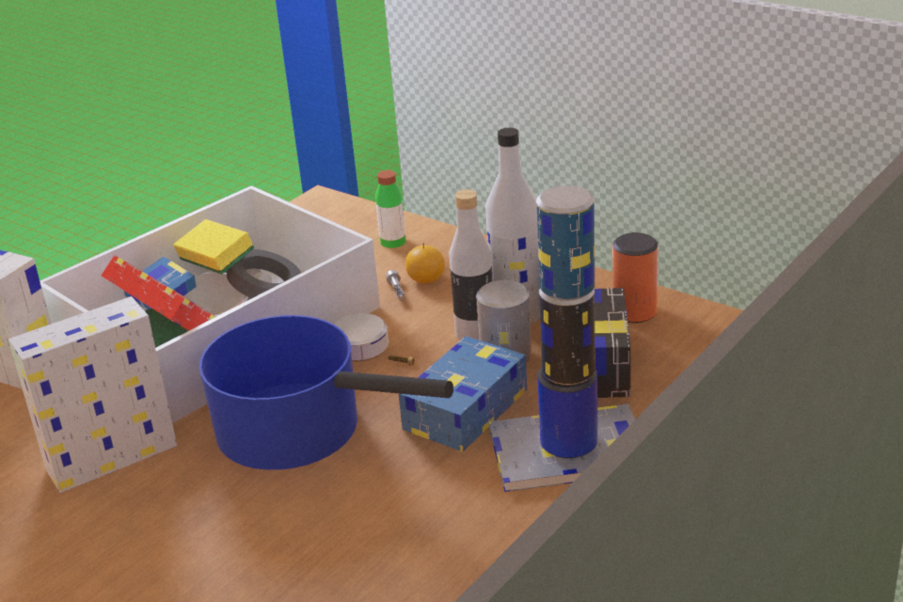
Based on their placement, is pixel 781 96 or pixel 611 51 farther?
pixel 611 51

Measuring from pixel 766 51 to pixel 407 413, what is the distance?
81.5 cm

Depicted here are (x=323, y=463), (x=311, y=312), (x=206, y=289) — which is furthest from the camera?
(x=206, y=289)

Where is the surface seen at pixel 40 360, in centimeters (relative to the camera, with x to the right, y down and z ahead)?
(-50.1, 7.3, 158.5)

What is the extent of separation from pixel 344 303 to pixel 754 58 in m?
0.74

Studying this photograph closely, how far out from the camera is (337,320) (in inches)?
77.23

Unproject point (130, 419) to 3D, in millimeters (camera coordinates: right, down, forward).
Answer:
(-418, 155, 1690)

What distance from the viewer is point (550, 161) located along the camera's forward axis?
2.37 metres

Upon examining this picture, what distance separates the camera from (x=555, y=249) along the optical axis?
58.69 inches

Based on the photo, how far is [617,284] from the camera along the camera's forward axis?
1911 mm

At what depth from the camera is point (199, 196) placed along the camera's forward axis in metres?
4.40

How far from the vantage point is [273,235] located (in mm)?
2151

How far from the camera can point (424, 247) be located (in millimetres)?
2054

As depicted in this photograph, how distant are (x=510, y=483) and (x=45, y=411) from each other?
586 mm

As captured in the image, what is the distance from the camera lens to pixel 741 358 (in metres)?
1.21

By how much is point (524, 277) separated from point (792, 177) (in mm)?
501

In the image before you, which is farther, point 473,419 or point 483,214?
point 483,214
